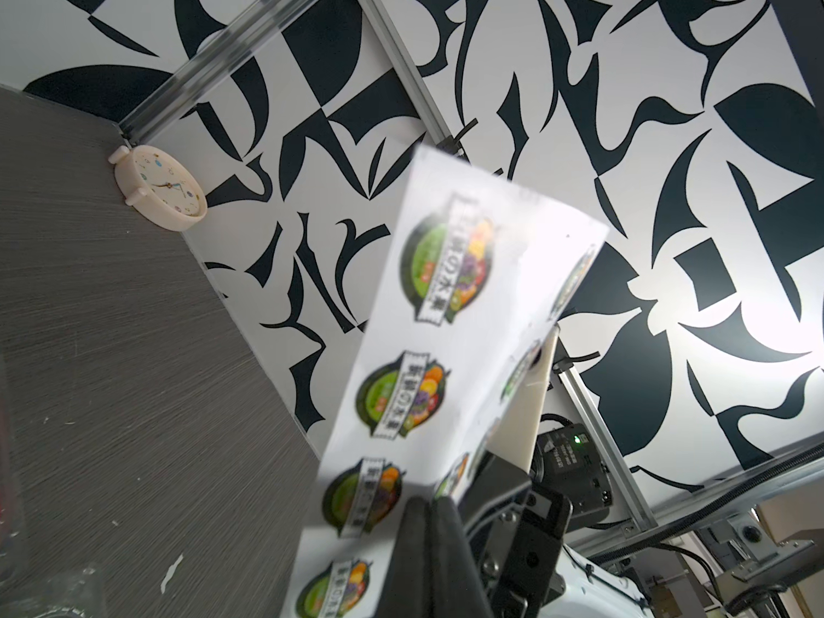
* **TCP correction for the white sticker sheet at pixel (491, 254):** 0.013 metres right and 0.065 metres up.
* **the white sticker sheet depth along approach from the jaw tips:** 0.007 metres.
